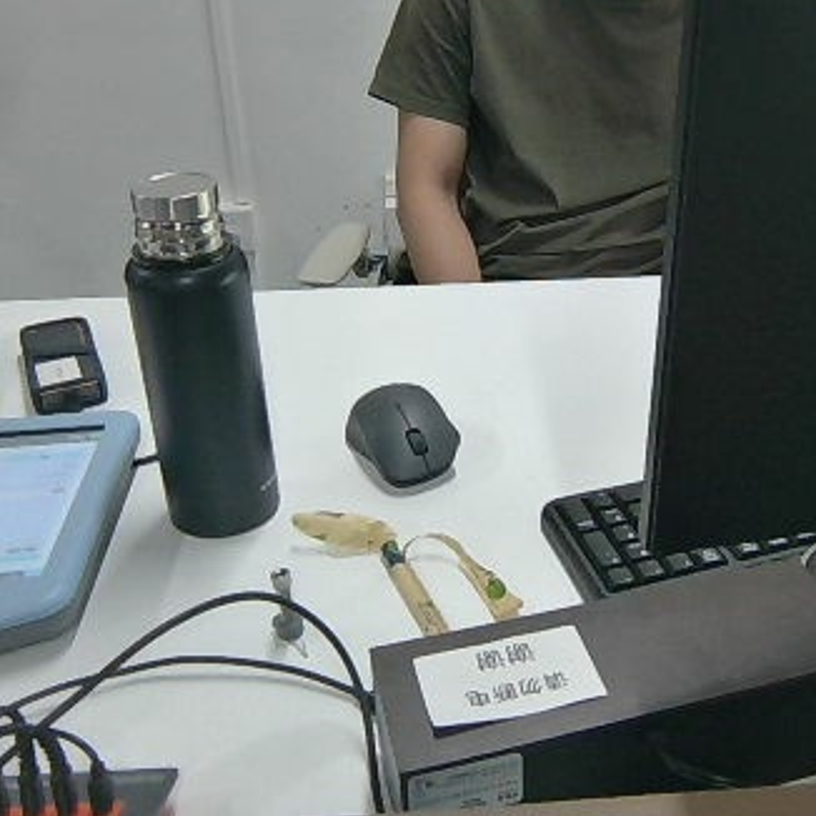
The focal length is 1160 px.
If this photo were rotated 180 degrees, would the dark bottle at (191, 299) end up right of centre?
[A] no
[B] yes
B
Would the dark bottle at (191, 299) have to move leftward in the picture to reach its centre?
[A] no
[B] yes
A
